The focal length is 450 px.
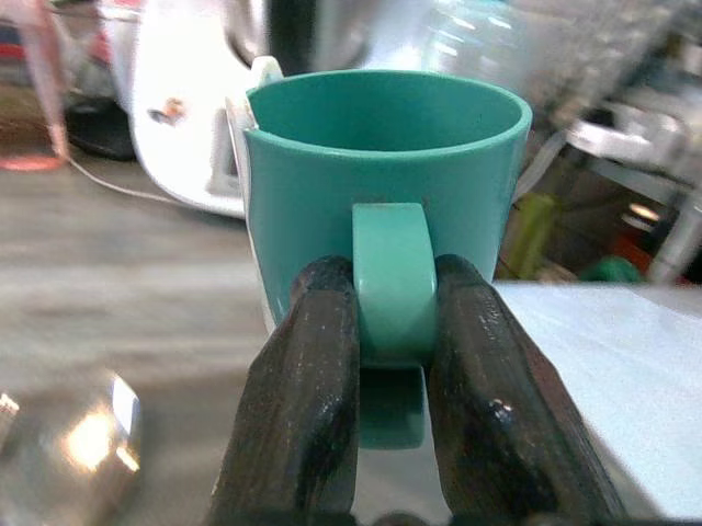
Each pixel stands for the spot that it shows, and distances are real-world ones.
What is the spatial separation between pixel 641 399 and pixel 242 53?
439 mm

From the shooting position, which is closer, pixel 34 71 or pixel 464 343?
pixel 464 343

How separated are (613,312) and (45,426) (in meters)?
0.409

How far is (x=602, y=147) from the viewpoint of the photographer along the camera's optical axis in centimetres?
47.2

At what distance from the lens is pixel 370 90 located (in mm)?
160

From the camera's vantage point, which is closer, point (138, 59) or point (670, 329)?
point (670, 329)

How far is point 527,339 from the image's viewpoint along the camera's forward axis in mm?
66

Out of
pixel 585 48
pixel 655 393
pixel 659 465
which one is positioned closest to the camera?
pixel 659 465

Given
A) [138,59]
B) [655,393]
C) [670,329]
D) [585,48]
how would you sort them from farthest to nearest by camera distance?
1. [585,48]
2. [138,59]
3. [670,329]
4. [655,393]

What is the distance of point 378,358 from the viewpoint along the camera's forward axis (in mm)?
75

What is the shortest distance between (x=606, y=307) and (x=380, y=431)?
0.374 m

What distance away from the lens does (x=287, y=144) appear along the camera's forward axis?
0.301ft

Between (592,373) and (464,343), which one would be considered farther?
(592,373)

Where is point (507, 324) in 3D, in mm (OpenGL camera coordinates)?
(24, -10, -67)

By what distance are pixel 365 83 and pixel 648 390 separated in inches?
10.93

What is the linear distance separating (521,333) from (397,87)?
0.383 feet

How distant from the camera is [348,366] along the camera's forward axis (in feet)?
0.200

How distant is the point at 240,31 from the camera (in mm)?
428

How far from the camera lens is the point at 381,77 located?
0.517ft

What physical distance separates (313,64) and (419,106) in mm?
314

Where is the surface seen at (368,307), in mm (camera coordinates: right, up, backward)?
(3, -8, -73)

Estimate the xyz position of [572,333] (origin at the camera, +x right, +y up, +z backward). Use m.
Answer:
(0.175, -0.059, -0.344)

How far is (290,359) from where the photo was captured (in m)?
0.062
